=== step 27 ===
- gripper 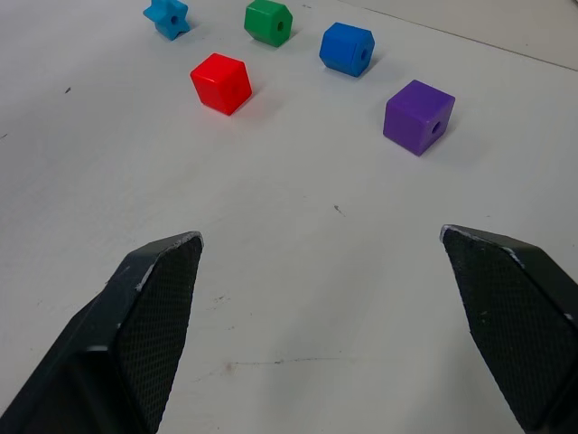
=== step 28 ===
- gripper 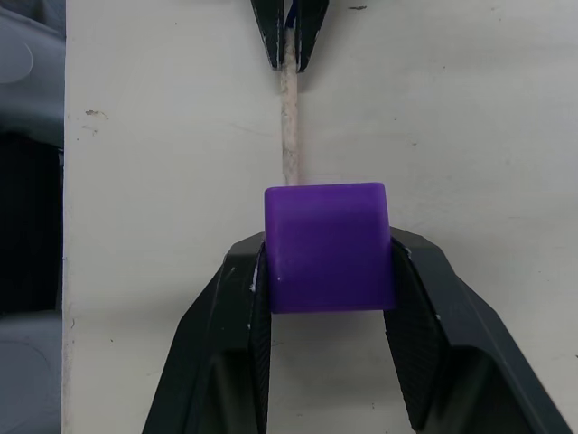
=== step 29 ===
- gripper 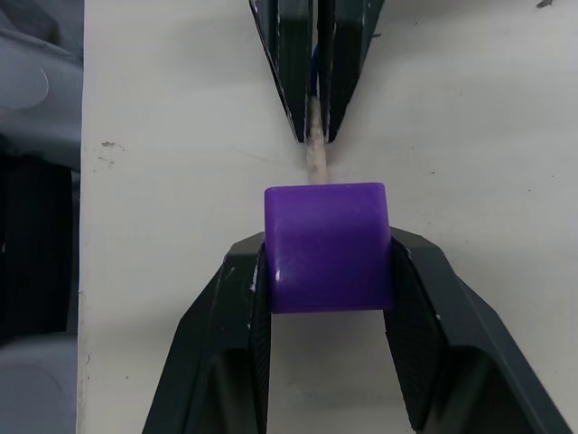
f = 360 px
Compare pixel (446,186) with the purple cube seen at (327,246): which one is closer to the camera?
The purple cube seen at (327,246) is nearer the lens.
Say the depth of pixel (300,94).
Estimated at 3.8 in.
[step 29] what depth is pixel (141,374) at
3.8 in from the camera.
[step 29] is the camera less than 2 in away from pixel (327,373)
no
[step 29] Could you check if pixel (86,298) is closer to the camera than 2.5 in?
no
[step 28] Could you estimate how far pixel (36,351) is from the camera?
That's 9.1 in.
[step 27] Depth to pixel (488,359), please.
3.2 in.
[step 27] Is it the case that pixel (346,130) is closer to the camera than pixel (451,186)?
no
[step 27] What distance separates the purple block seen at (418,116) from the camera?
About 8.1 in.
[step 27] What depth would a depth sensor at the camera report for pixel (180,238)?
That's 3.7 in.
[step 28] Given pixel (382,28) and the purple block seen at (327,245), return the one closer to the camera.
The purple block seen at (327,245).
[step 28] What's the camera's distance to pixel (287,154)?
4.3 in or so.
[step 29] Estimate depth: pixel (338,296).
Somewhere near 3.0 in.
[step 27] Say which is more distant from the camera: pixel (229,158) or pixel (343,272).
My answer is pixel (229,158).
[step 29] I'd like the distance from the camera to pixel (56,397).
About 8.9 in.
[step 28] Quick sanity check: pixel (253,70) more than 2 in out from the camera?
yes
